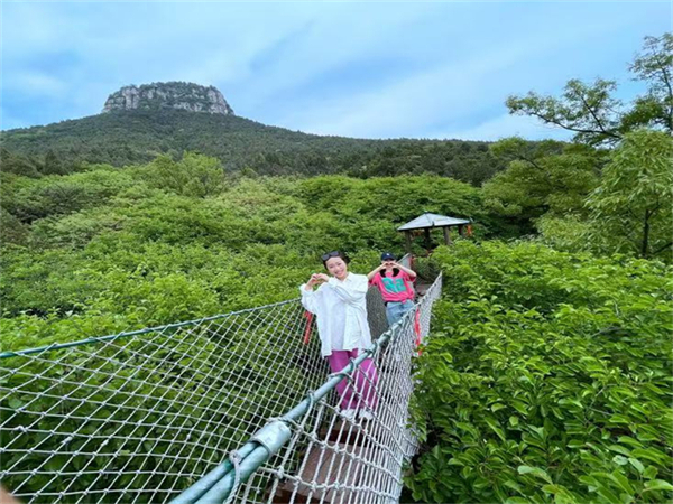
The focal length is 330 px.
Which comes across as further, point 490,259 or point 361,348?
point 490,259

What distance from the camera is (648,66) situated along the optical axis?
814cm

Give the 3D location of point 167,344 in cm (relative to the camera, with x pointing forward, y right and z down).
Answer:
(179, -92, 50)

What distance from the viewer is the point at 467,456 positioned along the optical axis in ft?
4.23

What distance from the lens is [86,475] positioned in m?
1.20

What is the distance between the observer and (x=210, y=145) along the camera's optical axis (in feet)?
95.9

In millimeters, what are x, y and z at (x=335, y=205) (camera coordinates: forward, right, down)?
(12531, -21, -1767)

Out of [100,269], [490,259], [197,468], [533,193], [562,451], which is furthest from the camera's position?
[533,193]

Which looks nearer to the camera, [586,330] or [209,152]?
[586,330]

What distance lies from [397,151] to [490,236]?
39.9ft

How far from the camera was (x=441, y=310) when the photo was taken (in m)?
2.91

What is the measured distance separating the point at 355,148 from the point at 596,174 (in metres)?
21.4

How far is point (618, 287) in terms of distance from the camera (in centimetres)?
229

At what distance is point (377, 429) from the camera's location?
1357 millimetres

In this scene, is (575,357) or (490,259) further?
(490,259)

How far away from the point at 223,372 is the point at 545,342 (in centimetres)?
177

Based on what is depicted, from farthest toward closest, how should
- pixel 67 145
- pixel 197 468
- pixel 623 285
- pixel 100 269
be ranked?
1. pixel 67 145
2. pixel 100 269
3. pixel 623 285
4. pixel 197 468

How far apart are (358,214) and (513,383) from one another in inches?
408

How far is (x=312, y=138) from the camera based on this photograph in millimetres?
34812

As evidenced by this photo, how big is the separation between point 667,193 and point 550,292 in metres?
1.76

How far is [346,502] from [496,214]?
37.7 feet

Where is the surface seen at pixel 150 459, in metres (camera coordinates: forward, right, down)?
(1.35, -0.76, 0.85)

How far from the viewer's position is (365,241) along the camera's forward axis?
32.3 ft
